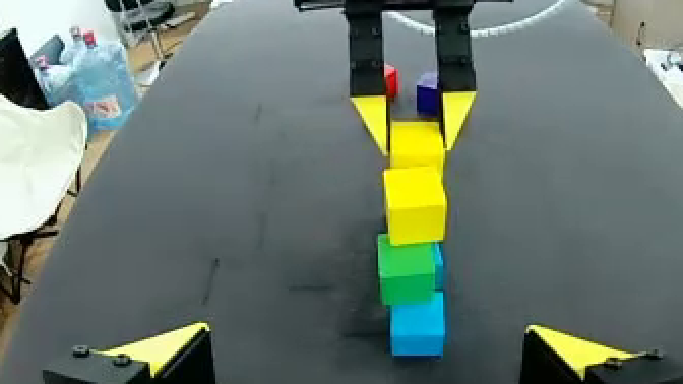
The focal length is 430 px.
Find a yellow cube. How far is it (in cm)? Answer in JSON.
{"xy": [415, 192], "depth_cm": 22.7}
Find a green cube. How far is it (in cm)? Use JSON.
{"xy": [407, 267], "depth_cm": 22.5}
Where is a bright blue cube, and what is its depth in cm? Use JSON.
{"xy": [415, 324], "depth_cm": 23.0}
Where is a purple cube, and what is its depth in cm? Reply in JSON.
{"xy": [423, 94], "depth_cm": 41.7}
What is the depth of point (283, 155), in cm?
40.0
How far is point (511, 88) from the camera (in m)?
0.46
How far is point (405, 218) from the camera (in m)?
0.22
